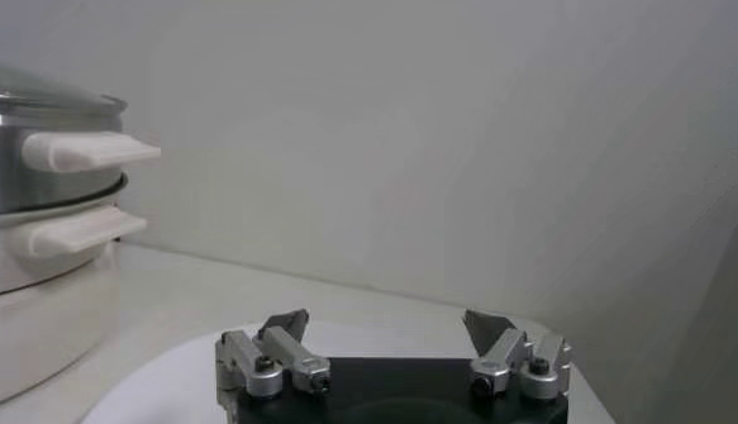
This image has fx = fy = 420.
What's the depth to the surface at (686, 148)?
518mm
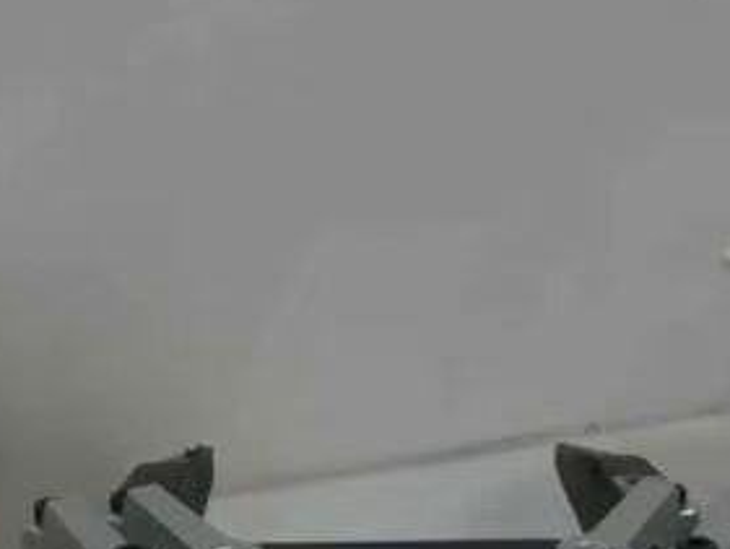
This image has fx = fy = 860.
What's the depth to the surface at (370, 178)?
669mm
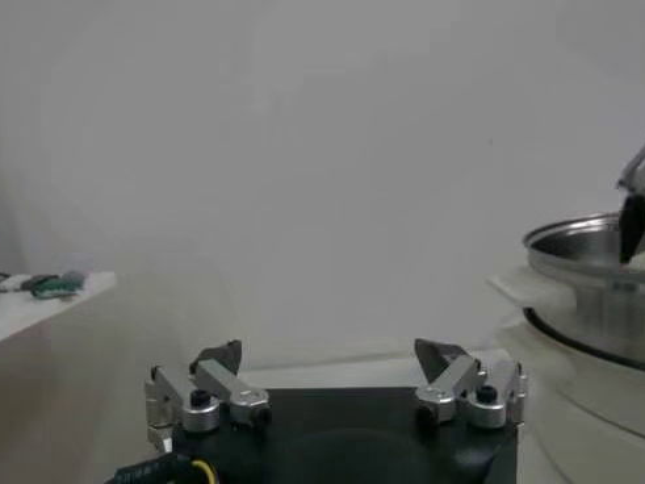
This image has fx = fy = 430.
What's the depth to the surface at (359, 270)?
698mm
